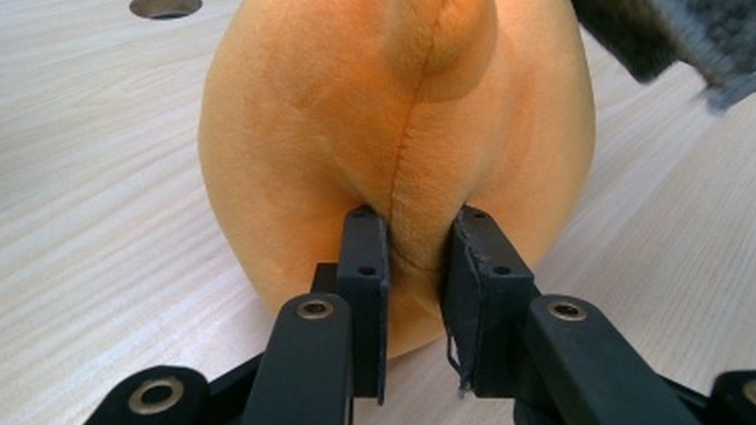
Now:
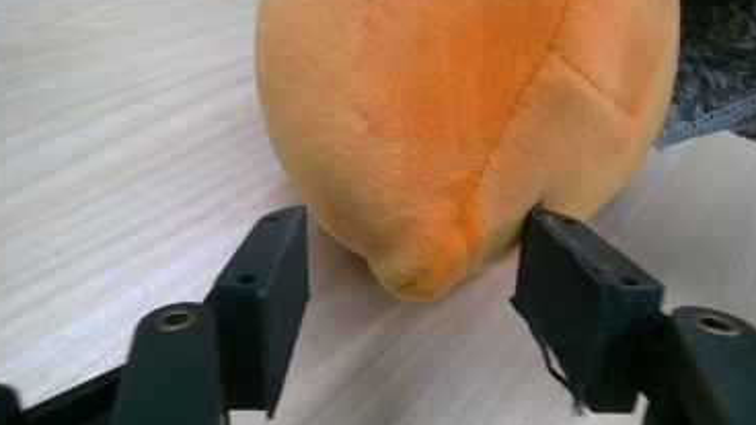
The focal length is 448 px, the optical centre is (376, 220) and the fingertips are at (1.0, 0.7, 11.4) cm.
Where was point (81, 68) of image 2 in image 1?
[112, 135]
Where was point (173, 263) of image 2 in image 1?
[185, 298]
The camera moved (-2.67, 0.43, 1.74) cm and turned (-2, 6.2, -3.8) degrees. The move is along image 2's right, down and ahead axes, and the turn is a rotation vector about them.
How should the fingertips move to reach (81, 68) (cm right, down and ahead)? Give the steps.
Match in image 1: (112, 135)
Lens distortion: small
Without the rotation = (112, 135) rotated by (2, -6.2, 3.8) degrees = (47, 91)
Disparity in x = 47 - 81 = -34 px
Pixels from centre = 47 - 376 = -329 px
Depth = (focal length × move right - pixels from centre × move ahead) / disparity = (448 × (-2.67) - (-329) × 1.74) / (-34) = (-1196.16 - (-572.46)) / (-34) = -623.7 / (-34) = 18.3 cm
Right of the camera = (x - centre x) × depth / focal length = (81 - 376) × 18.3 / 448 = -12.1 cm
Down from the camera = (y - centre y) × depth / focal length = (68 - 220) × 18.3 / 448 = -6.2 cm
From the fingertips = (right, down, depth) - fingertips = (-12.1, -6.2, 18.3) - (1.0, 0.7, 11.4) = (-13.1, -6.9, 6.9) cm
Would the fingertips close on that exact spot? no
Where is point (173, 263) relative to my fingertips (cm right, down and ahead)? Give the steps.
Match in image 1: (185, 298)
Lens distortion: small
Without the rotation = (185, 298) rotated by (2, -6.2, 3.8) degrees = (121, 271)
Disparity in x = 121 - 173 = -52 px
Pixels from centre = 121 - 376 = -255 px
Depth = (focal length × move right - pixels from centre × move ahead) / disparity = (448 × (-2.67) - (-255) × 1.74) / (-52) = (-1196.16 - (-443.7)) / (-52) = -752.46 / (-52) = 14.5 cm
Right of the camera = (x - centre x) × depth / focal length = (173 - 376) × 14.5 / 448 = -6.6 cm
Down from the camera = (y - centre y) × depth / focal length = (263 - 220) × 14.5 / 448 = 1.4 cm
From the fingertips = (right, down, depth) - fingertips = (-6.6, 1.4, 14.5) - (1.0, 0.7, 11.4) = (-7.6, 0.7, 3.1) cm
Would the fingertips close on that exact spot? no
